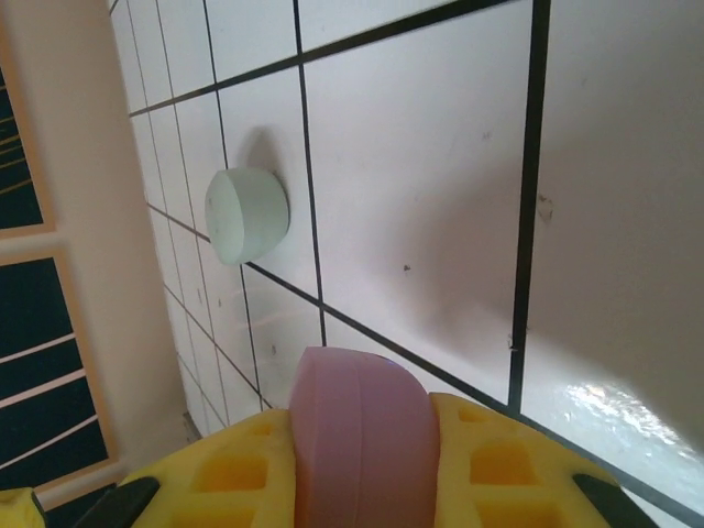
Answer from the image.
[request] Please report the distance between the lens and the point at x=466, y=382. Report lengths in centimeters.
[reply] 12.6 centimeters
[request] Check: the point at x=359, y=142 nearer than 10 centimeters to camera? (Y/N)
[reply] N
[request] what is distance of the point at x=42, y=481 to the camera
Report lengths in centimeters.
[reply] 58.7 centimeters
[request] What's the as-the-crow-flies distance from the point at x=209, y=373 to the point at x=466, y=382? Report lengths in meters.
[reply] 0.361 meters
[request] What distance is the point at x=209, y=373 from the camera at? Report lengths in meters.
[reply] 0.434 meters
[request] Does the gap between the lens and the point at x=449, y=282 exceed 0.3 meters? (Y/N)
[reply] N
